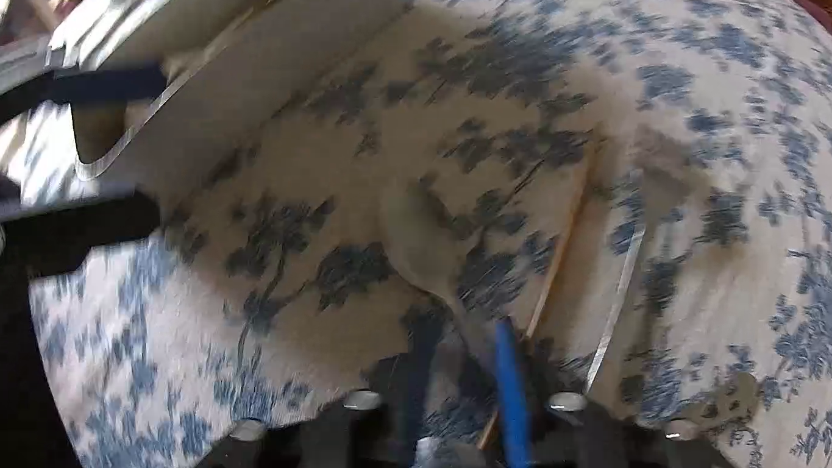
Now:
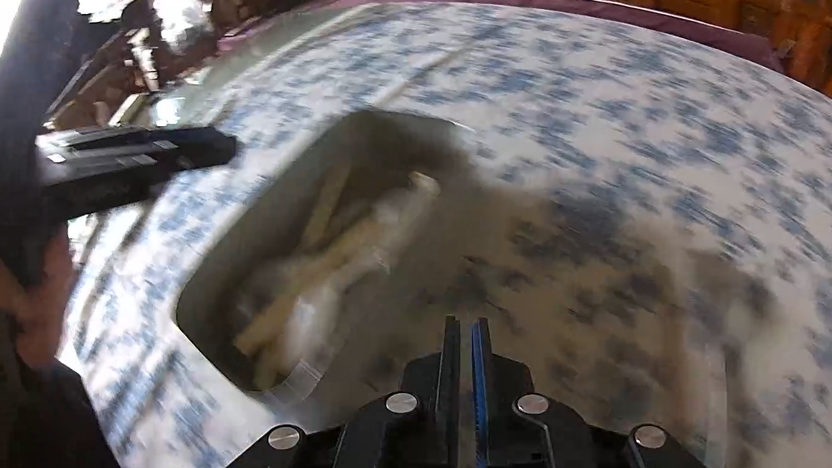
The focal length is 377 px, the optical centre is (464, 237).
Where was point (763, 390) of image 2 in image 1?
[694, 348]
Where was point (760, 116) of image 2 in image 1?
[792, 50]
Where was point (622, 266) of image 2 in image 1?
[542, 111]
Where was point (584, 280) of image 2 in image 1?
[484, 114]
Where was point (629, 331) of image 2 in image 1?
[518, 191]
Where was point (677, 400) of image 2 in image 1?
[553, 304]
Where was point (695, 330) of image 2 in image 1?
[615, 221]
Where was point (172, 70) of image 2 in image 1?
out of view
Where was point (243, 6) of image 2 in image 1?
out of view
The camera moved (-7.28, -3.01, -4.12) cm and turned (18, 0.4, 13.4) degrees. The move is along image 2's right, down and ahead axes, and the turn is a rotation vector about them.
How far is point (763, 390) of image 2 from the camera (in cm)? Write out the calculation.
Same point in image 1: (694, 348)
Lens distortion: too large to triangulate
Depth ≈ 15.5 cm
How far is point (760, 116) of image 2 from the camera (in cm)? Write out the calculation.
Same point in image 1: (792, 50)
Lens distortion: too large to triangulate
Depth ≈ 32.1 cm
